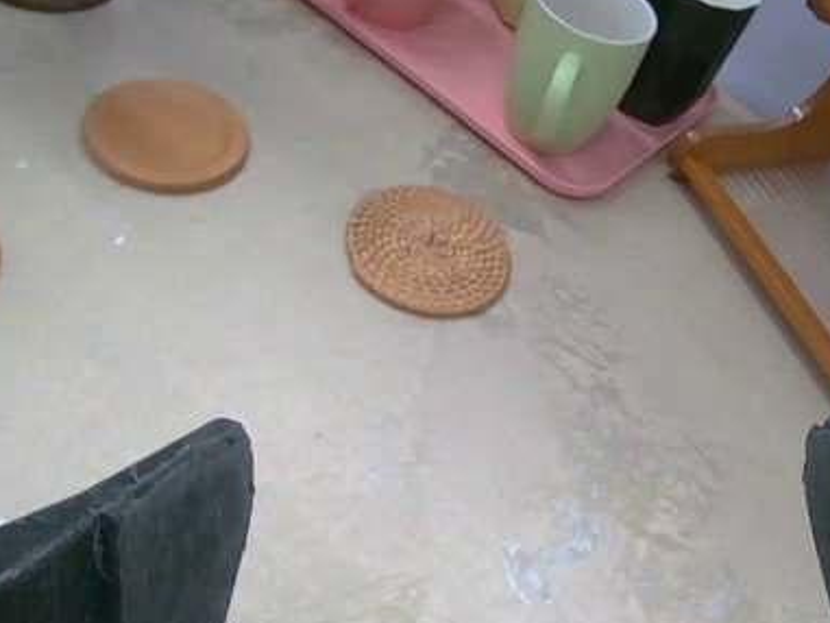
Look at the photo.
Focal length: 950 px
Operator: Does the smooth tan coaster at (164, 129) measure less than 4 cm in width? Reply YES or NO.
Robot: NO.
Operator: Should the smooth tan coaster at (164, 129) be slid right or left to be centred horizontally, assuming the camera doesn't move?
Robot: Right.
